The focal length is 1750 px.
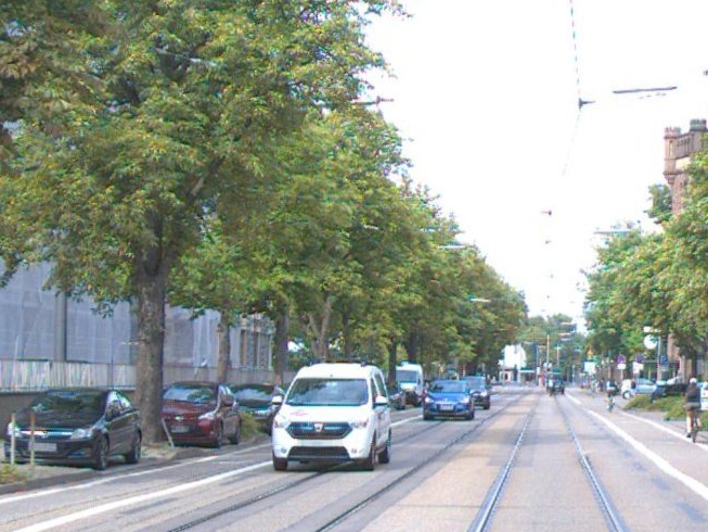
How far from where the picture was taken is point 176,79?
37660mm

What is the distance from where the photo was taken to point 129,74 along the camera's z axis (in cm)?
3511

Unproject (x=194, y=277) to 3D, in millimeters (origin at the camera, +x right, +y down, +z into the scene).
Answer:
(-4101, 297, 46573)

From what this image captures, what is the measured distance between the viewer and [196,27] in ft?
115

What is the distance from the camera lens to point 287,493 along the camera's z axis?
23914mm

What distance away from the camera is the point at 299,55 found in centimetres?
3606

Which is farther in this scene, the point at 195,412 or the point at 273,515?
the point at 195,412

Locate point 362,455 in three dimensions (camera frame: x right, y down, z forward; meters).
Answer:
(0.15, 3.07, 29.92)

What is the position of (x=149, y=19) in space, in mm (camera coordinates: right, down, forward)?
(-4583, -5320, 41085)

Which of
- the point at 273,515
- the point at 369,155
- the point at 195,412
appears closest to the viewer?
the point at 273,515

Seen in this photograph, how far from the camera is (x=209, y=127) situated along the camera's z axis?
3863cm

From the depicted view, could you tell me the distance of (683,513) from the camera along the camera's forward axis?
20256 mm

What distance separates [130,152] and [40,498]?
1222 centimetres

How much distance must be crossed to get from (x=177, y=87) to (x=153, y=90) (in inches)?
160

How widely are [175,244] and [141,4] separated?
4890 millimetres

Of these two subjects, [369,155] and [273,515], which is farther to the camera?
[369,155]

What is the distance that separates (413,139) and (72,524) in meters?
48.9

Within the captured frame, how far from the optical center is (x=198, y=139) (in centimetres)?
3557

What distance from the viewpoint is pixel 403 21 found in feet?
120

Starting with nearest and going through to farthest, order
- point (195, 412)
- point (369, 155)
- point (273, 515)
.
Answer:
1. point (273, 515)
2. point (195, 412)
3. point (369, 155)

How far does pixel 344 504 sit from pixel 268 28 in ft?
52.8

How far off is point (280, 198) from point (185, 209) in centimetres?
953
